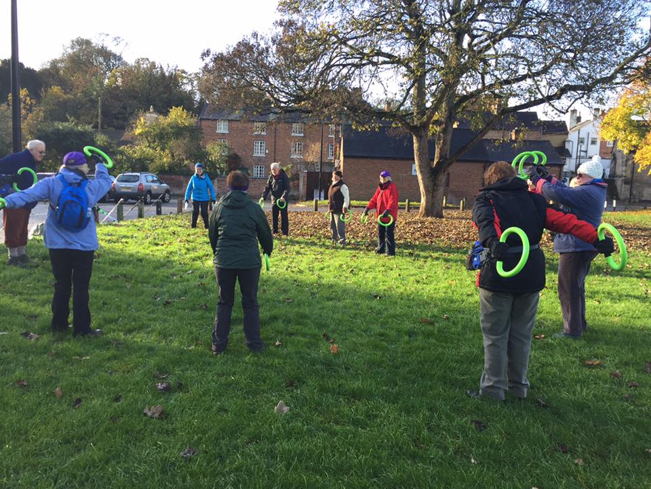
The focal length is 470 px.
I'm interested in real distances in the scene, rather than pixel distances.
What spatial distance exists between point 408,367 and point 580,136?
83.8m

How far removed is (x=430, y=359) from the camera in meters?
4.89

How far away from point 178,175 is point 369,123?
88.9ft

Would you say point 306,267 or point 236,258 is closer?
point 236,258

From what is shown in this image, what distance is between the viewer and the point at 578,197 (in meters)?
5.24

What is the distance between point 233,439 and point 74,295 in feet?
9.44

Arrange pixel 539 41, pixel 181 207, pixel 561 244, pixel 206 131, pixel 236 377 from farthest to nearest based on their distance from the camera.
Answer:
1. pixel 206 131
2. pixel 181 207
3. pixel 539 41
4. pixel 561 244
5. pixel 236 377

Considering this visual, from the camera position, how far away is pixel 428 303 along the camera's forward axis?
6949mm

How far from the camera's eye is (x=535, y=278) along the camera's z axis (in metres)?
3.81

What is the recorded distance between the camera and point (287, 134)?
5478 centimetres

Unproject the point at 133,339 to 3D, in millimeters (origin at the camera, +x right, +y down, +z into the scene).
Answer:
(-2133, 1057, 5207)

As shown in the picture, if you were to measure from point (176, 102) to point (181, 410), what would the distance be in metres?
66.7

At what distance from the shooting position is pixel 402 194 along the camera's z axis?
40938 millimetres

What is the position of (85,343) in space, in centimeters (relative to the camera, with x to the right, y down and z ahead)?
(-258, 106, 503)

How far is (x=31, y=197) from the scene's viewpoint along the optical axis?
4.84m

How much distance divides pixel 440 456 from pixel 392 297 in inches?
160

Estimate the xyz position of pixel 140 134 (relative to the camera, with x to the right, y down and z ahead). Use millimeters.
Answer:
(-17572, -10376, 44469)

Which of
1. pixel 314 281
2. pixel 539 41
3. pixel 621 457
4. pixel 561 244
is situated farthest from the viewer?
pixel 539 41

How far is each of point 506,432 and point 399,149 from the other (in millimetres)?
38909

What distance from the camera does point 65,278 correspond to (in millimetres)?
5156

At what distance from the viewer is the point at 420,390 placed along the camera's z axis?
419cm

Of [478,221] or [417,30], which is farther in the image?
[417,30]

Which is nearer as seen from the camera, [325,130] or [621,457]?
[621,457]
